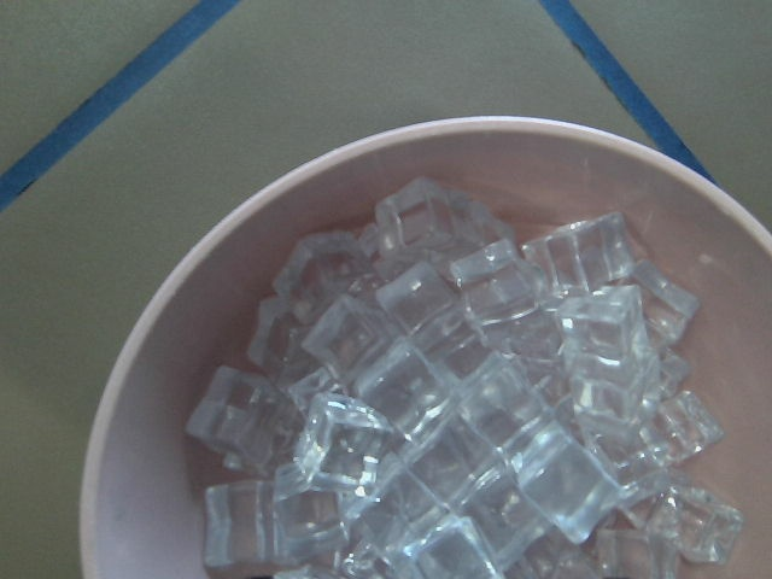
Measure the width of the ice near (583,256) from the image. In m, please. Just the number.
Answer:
0.026
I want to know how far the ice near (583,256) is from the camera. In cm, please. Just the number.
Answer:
17.3
